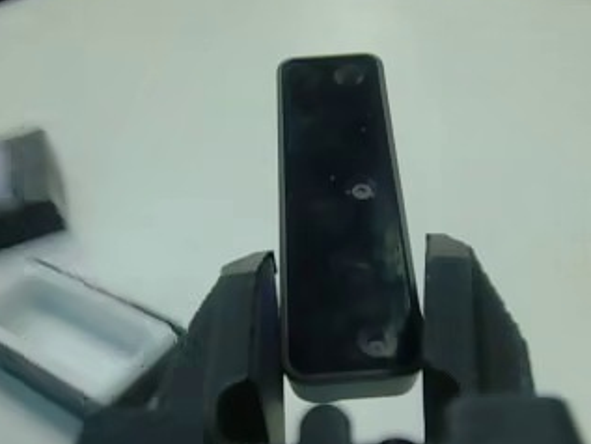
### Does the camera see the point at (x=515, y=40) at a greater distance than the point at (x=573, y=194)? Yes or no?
Yes.

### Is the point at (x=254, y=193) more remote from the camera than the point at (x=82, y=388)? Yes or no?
Yes.

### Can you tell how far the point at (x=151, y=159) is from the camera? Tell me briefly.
Roughly 16.0 inches from the viewpoint.

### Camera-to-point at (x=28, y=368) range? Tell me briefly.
About 9.3 inches from the camera.

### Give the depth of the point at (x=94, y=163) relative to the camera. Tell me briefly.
The camera is 16.3 inches from the point at (x=94, y=163).

